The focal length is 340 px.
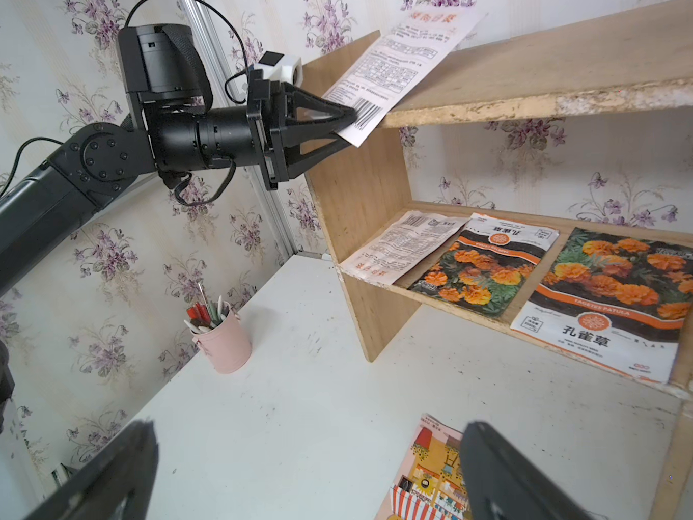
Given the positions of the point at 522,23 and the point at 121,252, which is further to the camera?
the point at 121,252

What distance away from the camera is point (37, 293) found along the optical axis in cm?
58.0

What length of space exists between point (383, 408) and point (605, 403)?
296 mm

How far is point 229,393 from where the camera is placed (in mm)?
682

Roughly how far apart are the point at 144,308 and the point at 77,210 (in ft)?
1.765

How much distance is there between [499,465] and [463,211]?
50.9 centimetres

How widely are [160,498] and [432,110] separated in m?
0.667

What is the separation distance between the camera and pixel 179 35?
0.289 metres

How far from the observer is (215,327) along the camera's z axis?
664 millimetres

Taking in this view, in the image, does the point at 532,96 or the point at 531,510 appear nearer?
the point at 531,510

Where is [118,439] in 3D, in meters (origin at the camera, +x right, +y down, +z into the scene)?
(-0.056, 0.041, 0.079)

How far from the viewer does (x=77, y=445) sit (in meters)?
0.669

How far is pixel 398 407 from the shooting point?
579 mm

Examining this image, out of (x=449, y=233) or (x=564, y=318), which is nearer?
(x=564, y=318)

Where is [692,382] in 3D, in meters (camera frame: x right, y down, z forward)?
(0.246, 0.082, 0.288)

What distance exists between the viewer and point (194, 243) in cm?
83.1

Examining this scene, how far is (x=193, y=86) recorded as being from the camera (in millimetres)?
306

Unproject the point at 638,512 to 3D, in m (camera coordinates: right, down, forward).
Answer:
(0.306, 0.250, 0.423)

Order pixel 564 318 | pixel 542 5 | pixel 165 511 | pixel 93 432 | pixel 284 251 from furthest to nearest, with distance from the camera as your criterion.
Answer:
pixel 284 251, pixel 93 432, pixel 165 511, pixel 542 5, pixel 564 318

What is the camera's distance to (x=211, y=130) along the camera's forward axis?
1.042ft

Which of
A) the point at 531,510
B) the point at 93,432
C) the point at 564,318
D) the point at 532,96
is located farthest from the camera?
the point at 93,432

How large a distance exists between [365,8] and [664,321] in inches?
22.80

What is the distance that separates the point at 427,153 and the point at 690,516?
55.6 centimetres
